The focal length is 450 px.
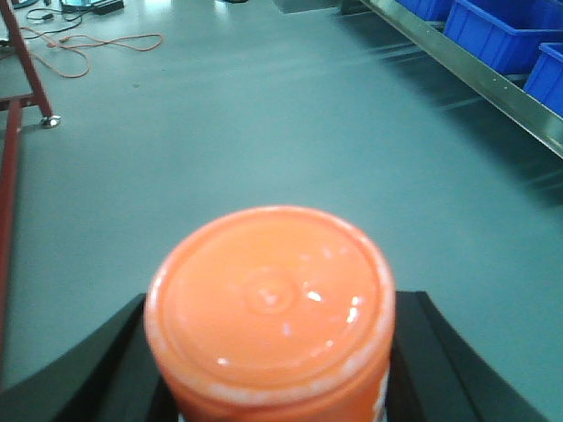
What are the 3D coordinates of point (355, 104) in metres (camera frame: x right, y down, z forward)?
(0.344, -0.495, 2.089)

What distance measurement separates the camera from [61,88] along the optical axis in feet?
6.86

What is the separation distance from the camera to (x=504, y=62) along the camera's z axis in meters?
1.61

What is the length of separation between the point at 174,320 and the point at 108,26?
9.273ft

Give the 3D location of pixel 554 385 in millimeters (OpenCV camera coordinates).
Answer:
(712, 457, 1222)

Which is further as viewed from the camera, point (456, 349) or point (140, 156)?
point (140, 156)

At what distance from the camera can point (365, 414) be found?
94 mm

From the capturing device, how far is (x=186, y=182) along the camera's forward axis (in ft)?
5.53

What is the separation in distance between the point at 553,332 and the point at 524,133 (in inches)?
38.68

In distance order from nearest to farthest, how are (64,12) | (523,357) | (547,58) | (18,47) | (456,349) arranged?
(456,349) < (523,357) < (547,58) < (18,47) < (64,12)

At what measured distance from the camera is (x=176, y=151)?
1806mm

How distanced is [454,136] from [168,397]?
2.03 metres

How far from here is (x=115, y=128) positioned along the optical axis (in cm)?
189.4

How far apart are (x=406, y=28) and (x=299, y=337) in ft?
7.00

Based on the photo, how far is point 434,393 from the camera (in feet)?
0.29

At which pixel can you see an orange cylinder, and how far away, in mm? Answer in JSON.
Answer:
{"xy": [269, 300], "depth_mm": 101}

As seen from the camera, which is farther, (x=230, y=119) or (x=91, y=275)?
(x=230, y=119)

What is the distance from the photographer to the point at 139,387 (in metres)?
0.10
